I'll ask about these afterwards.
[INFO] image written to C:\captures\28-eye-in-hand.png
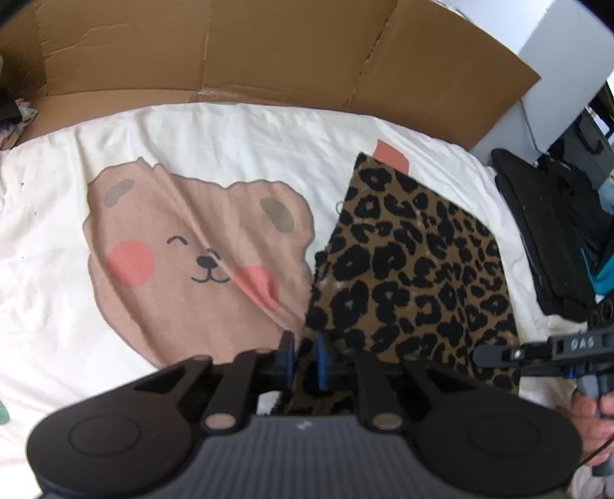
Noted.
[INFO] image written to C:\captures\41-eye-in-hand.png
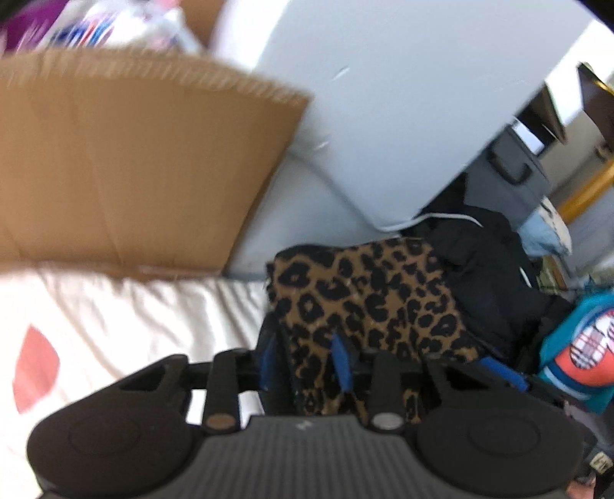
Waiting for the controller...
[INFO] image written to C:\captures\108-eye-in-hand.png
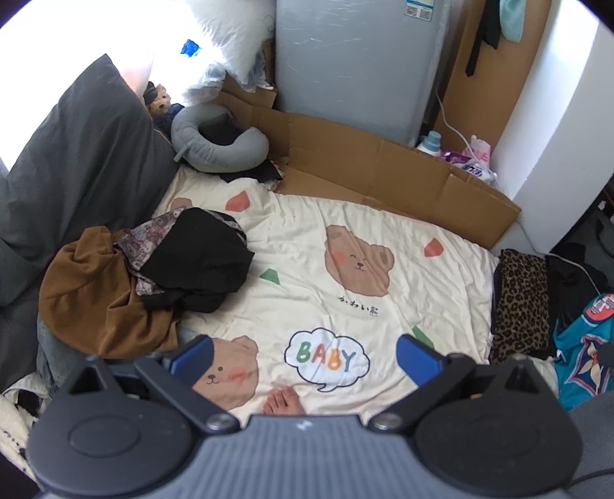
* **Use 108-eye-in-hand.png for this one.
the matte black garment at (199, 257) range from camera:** 0.589 m
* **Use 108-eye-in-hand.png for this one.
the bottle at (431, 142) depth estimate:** 0.725 m
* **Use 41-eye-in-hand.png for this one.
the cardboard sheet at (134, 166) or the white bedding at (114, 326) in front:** The cardboard sheet
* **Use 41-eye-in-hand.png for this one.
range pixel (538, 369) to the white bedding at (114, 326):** 0.431 m
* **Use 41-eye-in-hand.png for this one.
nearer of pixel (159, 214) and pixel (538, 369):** Pixel (159, 214)
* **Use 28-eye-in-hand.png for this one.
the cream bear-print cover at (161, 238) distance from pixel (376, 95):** 0.298 m
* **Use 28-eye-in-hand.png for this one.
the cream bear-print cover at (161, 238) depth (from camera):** 0.178 m
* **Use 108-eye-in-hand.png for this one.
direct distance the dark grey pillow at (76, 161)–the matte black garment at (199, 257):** 0.388 m
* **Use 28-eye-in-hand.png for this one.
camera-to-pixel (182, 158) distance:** 0.208 m
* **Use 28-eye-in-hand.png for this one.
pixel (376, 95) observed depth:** 0.302 m
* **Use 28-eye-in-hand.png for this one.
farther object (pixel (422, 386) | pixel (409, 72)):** Pixel (409, 72)
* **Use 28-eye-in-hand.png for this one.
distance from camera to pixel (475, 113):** 0.302 m
